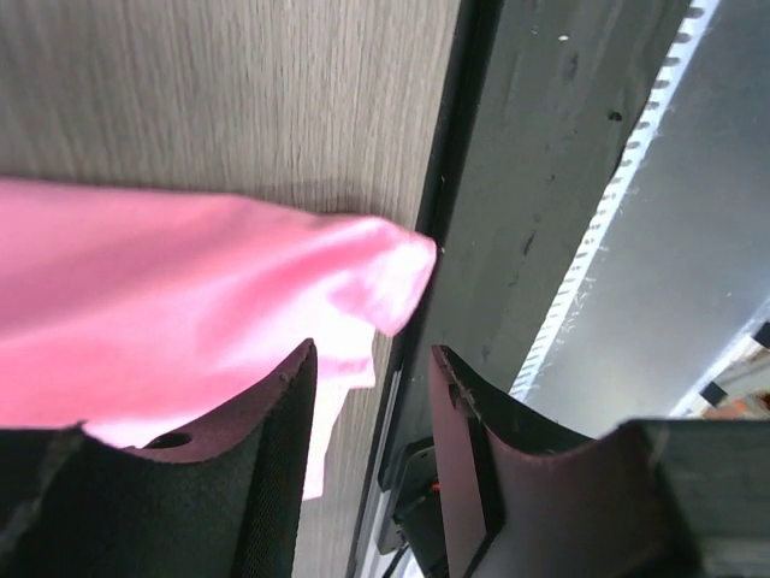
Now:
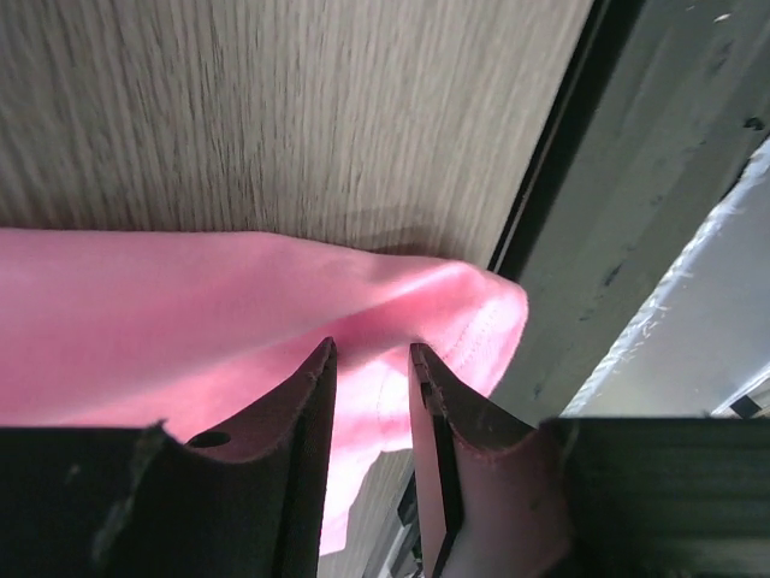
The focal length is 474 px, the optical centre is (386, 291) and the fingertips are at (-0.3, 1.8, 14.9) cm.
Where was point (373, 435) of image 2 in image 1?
[330, 372]
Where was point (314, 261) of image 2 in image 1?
[270, 217]
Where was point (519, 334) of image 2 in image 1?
[429, 272]
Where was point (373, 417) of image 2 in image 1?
[331, 359]
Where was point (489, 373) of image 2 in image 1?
[405, 303]
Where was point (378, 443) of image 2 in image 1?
[334, 378]
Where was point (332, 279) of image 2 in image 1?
[284, 231]
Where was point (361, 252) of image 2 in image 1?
[306, 213]
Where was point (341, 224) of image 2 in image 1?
[289, 192]
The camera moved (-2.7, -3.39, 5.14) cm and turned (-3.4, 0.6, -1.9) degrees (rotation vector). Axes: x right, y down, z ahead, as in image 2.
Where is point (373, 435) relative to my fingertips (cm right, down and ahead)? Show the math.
Same point in image 1: (330, 372)
Lens distortion: small
With the camera's turn undone = (330, 372) rotated by (3.4, -0.6, 1.9) degrees = (323, 341)
Shift in y = 341 - 435 = -94 px
Pixels from centre = 341 - 291 = 50 px
Depth = (focal length × move down - pixels from centre × move ahead) / shift = (474 × (-3.39) - 50 × 5.14) / (-94) = (-1606.86 - 257) / (-94) = -1863.86 / (-94) = 19.8 cm
Right of the camera = (x - centre x) × depth / focal length = (373 - 386) × 19.8 / 474 = -0.5 cm
Down from the camera = (y - centre y) × depth / focal length = (435 - 291) × 19.8 / 474 = 6.0 cm
From the fingertips = (right, down, depth) - fingertips = (-0.5, 6.0, 19.8) - (-0.3, 1.8, 14.9) = (-0.2, 4.2, 4.9) cm
If I closed now, would that point be between the fingertips? no
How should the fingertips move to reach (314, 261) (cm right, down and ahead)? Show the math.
Same point in image 1: (270, 217)
Lens distortion: small
With the camera's turn undone = (270, 217) rotated by (3.4, -0.6, 1.9) degrees = (266, 184)
Shift in y = 184 - 261 = -77 px
Pixels from centre = 184 - 291 = -107 px
Depth = (focal length × move down - pixels from centre × move ahead) / shift = (474 × (-3.39) - (-107) × 5.14) / (-77) = (-1606.86 - (-549.98)) / (-77) = -1056.88 / (-77) = 13.7 cm
Right of the camera = (x - centre x) × depth / focal length = (314 - 386) × 13.7 / 474 = -2.1 cm
Down from the camera = (y - centre y) × depth / focal length = (261 - 291) × 13.7 / 474 = -0.9 cm
From the fingertips = (right, down, depth) - fingertips = (-2.1, -0.9, 13.7) - (-0.3, 1.8, 14.9) = (-1.8, -2.7, -1.2) cm
If I closed now, would that point be between the fingertips? no
